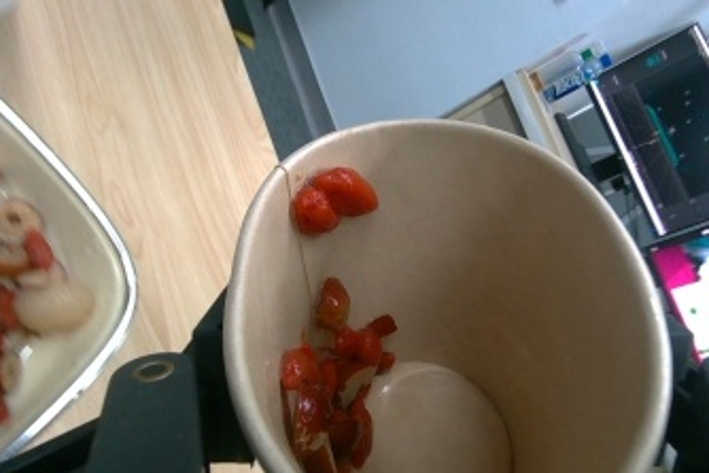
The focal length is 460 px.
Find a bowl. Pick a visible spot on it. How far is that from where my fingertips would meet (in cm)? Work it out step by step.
Where the fingertips would meet: at (413, 281), depth: about 11.2 cm
Bowl: at (516, 404), depth: about 12.9 cm
Forward = object depth - fingertip depth = 12.9 - 11.2 = 1.7 cm
Right of the fingertips: about 3.0 cm
Down from the fingertips: about 3.5 cm
Total distance = sqrt(forward^2 + right^2 + down^2) = sqrt(1.7^2 + 3.0^2 + 3.5^2) = 4.9 cm
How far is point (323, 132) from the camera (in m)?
1.688
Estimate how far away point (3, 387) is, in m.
0.153
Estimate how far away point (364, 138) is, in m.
0.097
